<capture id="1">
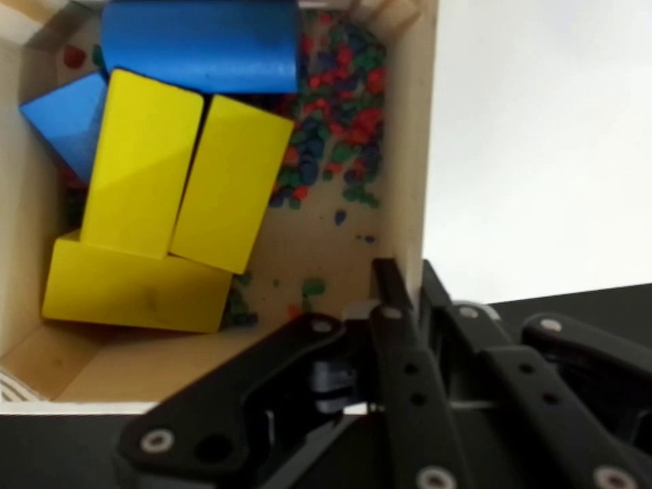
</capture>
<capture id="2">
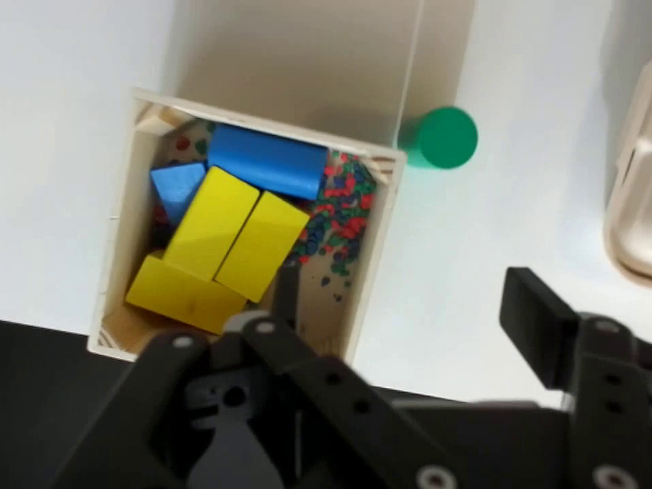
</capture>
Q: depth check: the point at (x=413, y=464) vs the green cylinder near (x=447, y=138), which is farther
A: the green cylinder near (x=447, y=138)
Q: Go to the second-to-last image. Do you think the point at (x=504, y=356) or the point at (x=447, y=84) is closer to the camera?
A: The point at (x=504, y=356) is nearer.
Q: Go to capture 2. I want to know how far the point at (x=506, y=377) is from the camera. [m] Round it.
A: Roughly 0.32 meters from the viewpoint.
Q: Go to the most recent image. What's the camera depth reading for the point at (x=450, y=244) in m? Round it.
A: 0.30 meters.
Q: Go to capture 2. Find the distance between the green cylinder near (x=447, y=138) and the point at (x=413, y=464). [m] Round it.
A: approx 0.23 meters
